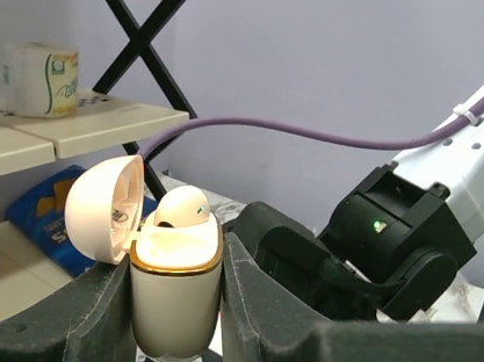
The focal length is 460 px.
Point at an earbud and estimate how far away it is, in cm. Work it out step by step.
Pixel: (182, 207)
Opposite edges: (158, 206), (208, 206)
Apparent size = 208 − 158 = 50 px
True size ≈ 1.4 cm
Distance from the camera = focal length × true size / apparent size = 460 × 1.4 / 50 = 12.9 cm
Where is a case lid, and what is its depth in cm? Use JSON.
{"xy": [102, 212], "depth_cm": 10.5}
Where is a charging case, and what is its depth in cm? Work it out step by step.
Pixel: (175, 261)
Opposite edges: (101, 163), (212, 336)
Apparent size = √((212 − 101)² + (336 − 163)²) = 206 px
True size ≈ 5.1 cm
Distance from the camera = focal length × true size / apparent size = 460 × 5.1 / 206 = 11.4 cm
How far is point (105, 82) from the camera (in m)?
0.791
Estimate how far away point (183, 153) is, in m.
1.102
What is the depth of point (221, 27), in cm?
93.9
